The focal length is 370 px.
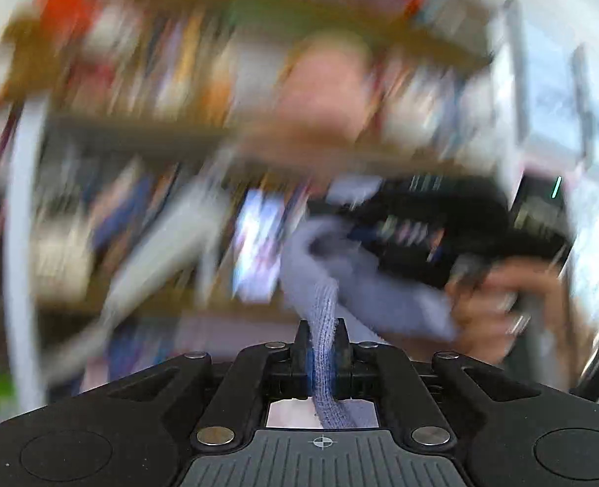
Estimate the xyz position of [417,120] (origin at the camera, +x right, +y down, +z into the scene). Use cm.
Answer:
(21.8, -23.0, 63.3)

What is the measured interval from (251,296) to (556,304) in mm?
457

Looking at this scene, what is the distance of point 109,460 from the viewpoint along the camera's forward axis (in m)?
0.050

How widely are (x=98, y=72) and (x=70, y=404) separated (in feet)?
1.952

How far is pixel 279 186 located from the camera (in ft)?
2.111

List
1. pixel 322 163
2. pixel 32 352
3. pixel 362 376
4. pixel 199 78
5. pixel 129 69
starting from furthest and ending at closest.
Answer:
pixel 322 163
pixel 199 78
pixel 129 69
pixel 32 352
pixel 362 376

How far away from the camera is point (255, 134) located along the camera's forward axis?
58.7 centimetres

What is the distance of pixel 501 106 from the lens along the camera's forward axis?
84.4 cm

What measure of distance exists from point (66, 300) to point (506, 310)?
58.8 centimetres

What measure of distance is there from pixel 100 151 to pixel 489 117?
0.864 meters

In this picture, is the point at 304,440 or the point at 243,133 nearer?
the point at 304,440

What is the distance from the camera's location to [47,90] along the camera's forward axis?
0.439m

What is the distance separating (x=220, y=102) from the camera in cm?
54.9

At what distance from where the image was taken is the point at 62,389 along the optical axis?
515mm

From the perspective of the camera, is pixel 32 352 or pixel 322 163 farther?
pixel 322 163

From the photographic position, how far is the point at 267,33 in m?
0.629

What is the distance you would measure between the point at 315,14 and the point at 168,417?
2.279 feet

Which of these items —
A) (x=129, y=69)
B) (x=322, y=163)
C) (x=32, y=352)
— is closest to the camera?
(x=32, y=352)

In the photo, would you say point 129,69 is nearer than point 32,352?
No

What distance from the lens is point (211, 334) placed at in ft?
2.071

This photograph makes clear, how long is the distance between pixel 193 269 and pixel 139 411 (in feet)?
1.736

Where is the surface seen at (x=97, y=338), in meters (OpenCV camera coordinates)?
(-0.336, 0.156, 0.529)

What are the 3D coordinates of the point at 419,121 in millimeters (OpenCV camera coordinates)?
(222, -228, 634)
